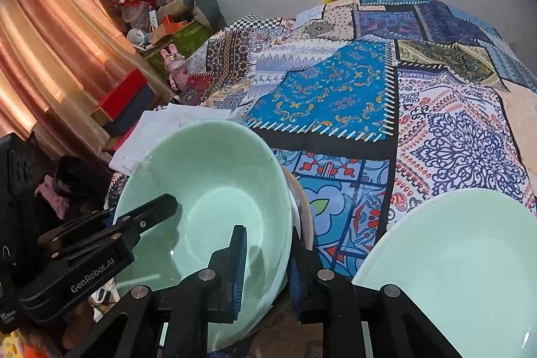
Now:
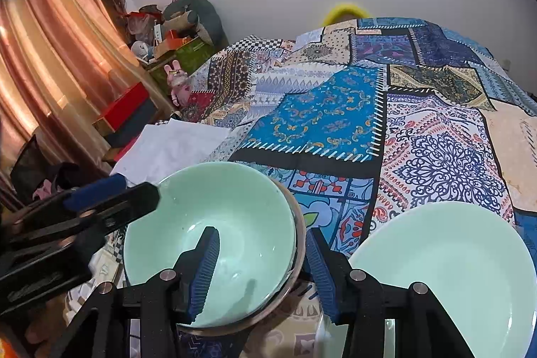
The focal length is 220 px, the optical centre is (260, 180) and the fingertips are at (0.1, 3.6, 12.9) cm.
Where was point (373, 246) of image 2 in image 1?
[394, 240]
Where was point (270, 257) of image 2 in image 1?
[277, 249]
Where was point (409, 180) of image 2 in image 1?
[429, 162]
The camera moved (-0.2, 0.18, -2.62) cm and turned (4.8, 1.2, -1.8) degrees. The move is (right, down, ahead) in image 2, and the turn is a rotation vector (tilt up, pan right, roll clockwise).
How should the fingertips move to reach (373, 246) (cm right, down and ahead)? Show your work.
Match in image 1: (394, 240)
Lens distortion: significant, but it mostly cancels in the depth
Without the rotation = (394, 240) rotated by (-4.8, -1.2, 1.8) degrees = (389, 264)
Shift in y = 264 − 246 = 18 px
Pixels from centre = 264 − 180 = 84 px
Depth = (focal length × move down − pixels from centre × move ahead) ÷ shift = (220 × 0.18 − 84 × (-2.62)) ÷ 18 = (39.6 − (-220.08)) ÷ 18 = 259.68 ÷ 18 = 14.4 cm
Right of the camera ≈ 8.5 cm
Down from the camera ≈ 4.9 cm
From the fingertips = (right, down, depth) − fingertips = (8.5, 4.9, 14.4) − (0.1, 3.6, 12.9) = (8.4, 1.3, 1.5) cm
Between the fingers? no
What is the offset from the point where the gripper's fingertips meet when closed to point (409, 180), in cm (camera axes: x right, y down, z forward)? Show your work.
Match in image 1: (429, 162)
Lens distortion: too large to triangulate
Depth ≈ 18.1 cm
Right of the camera ≈ 14.7 cm
Down from the camera ≈ 0.0 cm
From the fingertips = (right, down, depth) − fingertips = (14.7, 0.0, 18.1) − (0.1, 3.6, 12.9) = (14.6, -3.6, 5.2) cm
Between the fingers? no
